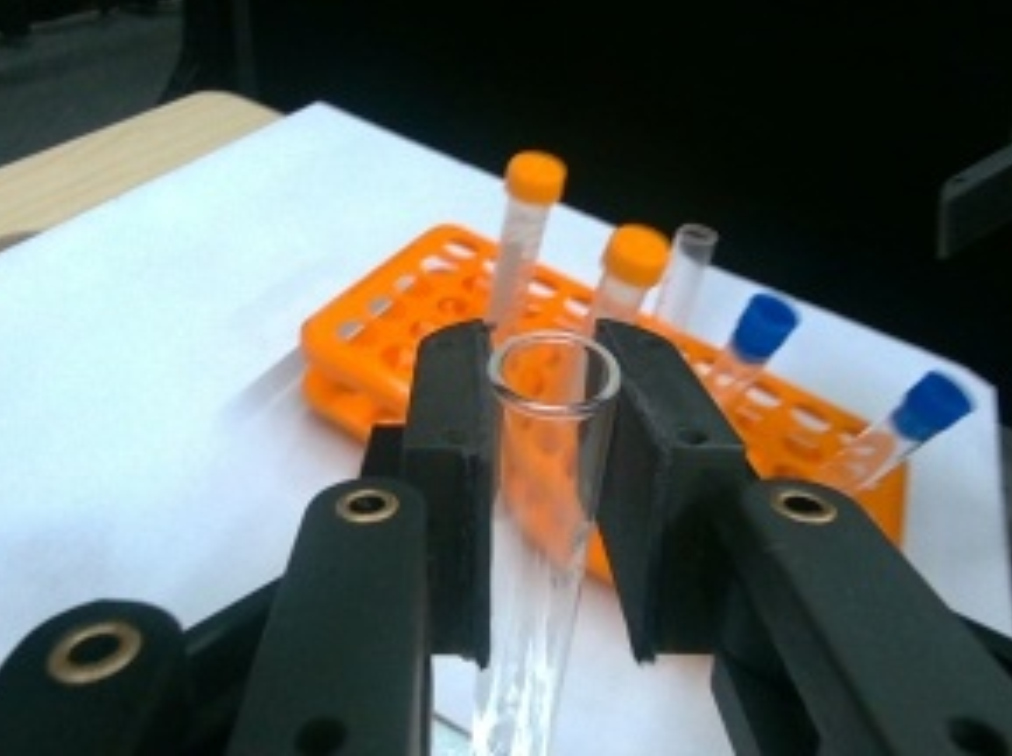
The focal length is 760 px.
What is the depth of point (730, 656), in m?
0.075
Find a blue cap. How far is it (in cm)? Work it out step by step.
Position in the image: (936, 404)
Edges: (900, 432), (957, 385)
Size in the image = sqrt((957 - 900)**2 + (432 - 385)**2) = 74 px
Actual size ~ 2.1 cm
Distance from the camera = focal length * actual size / size in the image = 760 * 2.1 / 74 = 21.6 cm
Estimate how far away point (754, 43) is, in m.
1.034
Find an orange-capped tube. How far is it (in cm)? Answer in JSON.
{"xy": [534, 169], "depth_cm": 27.7}
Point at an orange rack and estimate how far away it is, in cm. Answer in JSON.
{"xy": [425, 292], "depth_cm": 35.1}
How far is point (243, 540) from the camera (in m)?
0.284
